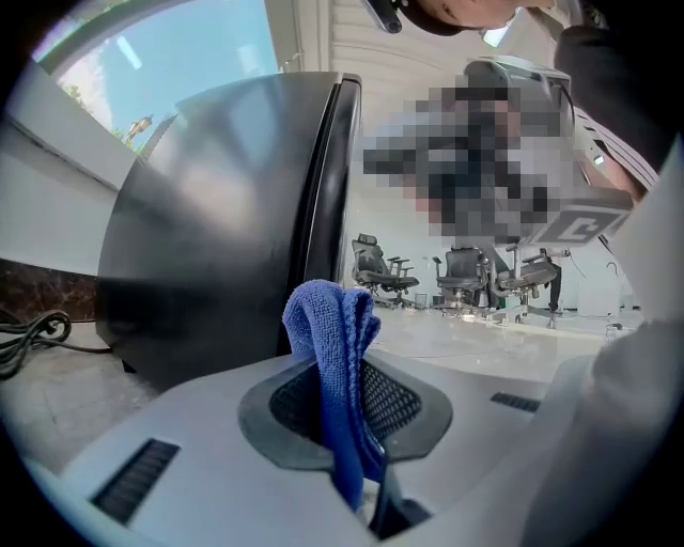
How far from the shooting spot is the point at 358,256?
96.45 inches
